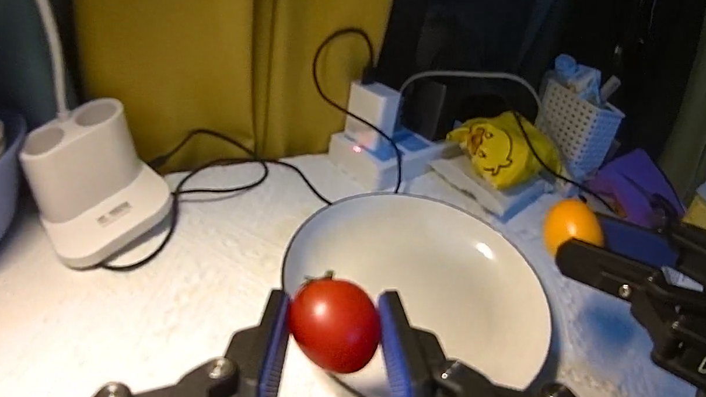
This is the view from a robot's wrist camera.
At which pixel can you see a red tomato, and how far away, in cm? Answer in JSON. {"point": [335, 325], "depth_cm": 10}
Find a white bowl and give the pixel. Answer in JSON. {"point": [451, 257]}
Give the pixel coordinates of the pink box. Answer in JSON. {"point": null}
